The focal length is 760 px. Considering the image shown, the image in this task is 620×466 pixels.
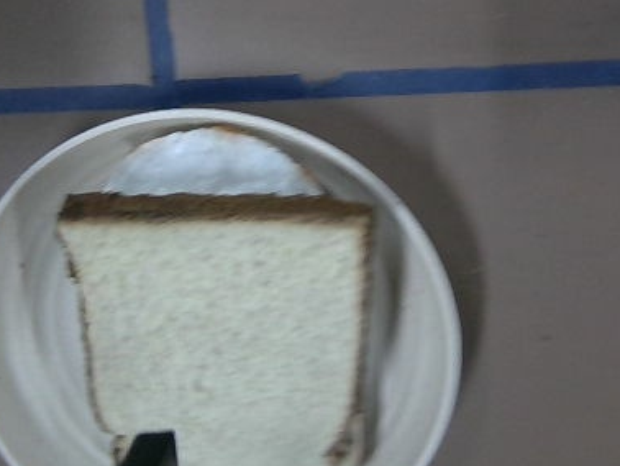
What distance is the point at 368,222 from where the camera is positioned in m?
0.259

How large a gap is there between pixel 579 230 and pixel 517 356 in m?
0.060

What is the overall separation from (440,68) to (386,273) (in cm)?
8.6

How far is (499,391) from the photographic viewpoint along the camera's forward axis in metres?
0.327

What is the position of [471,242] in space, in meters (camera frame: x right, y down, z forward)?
(0.065, 0.004, 0.306)

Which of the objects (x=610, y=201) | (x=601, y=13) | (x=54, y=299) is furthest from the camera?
(x=54, y=299)

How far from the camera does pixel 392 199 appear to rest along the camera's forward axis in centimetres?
28.2

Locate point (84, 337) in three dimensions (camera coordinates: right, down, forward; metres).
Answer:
(-0.083, 0.038, 0.290)

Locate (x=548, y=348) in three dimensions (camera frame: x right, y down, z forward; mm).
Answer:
(99, 48, 318)

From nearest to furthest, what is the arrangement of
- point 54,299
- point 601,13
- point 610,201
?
point 601,13, point 610,201, point 54,299

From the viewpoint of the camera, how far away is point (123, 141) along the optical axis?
0.292 meters

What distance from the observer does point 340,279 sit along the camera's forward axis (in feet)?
0.877

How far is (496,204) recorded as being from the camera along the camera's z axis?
11.79 inches

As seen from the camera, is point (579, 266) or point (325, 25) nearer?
point (325, 25)

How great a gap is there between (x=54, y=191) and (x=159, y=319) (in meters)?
0.070

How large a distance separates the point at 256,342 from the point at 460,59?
12.9 cm

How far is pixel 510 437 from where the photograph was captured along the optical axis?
334mm

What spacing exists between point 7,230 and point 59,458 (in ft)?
0.345

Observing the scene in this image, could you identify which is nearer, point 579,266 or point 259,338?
point 259,338

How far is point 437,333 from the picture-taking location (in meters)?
0.307

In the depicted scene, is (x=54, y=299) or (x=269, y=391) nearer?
(x=269, y=391)

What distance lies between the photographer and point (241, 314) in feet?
0.911

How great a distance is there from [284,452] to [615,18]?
20.8cm
